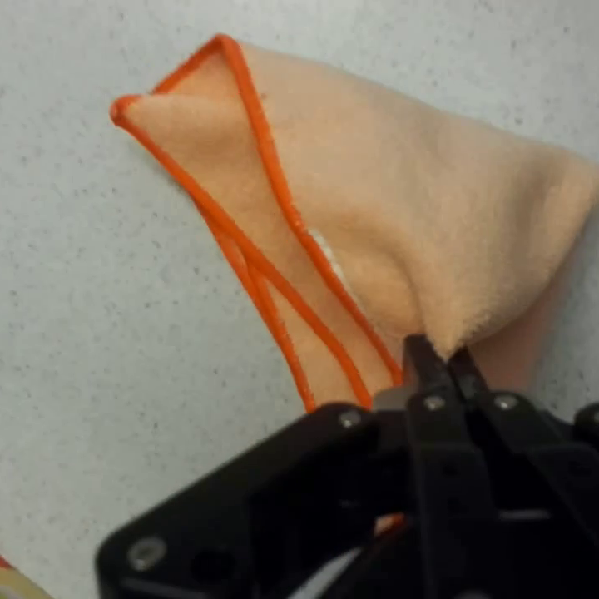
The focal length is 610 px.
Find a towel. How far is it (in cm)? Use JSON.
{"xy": [393, 215], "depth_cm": 19.1}
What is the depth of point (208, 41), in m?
0.24
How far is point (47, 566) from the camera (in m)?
0.29
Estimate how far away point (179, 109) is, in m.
0.24
